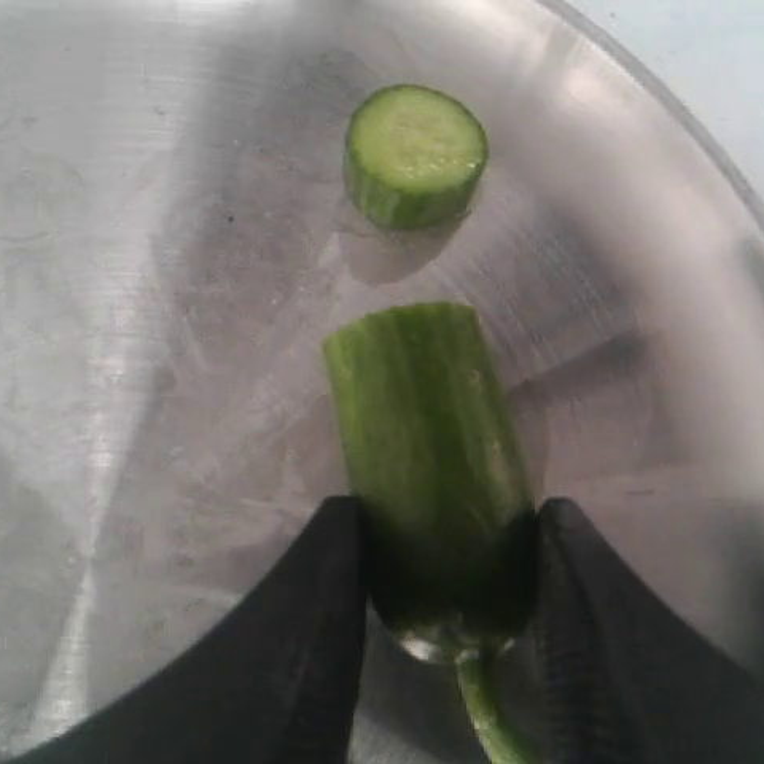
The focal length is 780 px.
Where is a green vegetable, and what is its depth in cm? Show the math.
Position in the image: (414, 142)
Edges: (346, 153), (486, 162)
Size in the image = √((486 − 346)² + (162 − 153)²) = 140 px
Real size ≈ 2.6 cm
Depth = focal length × real size ÷ size in the image = 780 × 2.6 ÷ 140 = 14.5 cm
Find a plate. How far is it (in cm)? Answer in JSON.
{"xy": [152, 247], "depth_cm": 14.2}
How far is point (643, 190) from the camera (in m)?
0.153
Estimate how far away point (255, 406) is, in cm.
13.3
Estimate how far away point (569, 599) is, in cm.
9.0
